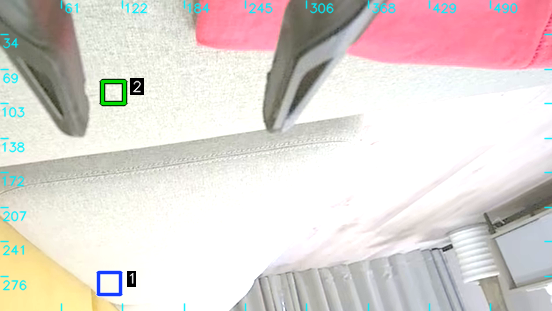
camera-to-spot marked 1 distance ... 1006 mm
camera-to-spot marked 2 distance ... 306 mm
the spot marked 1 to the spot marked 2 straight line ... 836 mm
